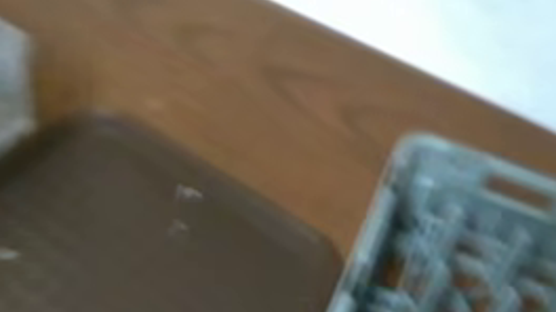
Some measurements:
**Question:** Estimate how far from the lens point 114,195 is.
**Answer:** About 60.6 cm.

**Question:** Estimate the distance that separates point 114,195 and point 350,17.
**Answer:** About 32.3 cm.

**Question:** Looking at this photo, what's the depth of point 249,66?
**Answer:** About 72.9 cm.

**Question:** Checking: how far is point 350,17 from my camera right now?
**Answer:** About 75.3 cm.

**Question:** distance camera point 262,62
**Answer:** About 73.4 cm.

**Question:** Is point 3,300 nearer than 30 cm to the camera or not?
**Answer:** No.

